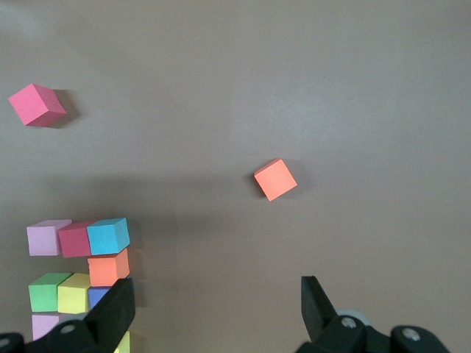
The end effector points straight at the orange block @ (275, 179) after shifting 9cm right and 1cm up.
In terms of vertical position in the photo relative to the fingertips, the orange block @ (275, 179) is further up.
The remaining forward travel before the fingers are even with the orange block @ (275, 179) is 39cm.
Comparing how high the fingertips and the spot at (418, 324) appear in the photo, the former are higher.
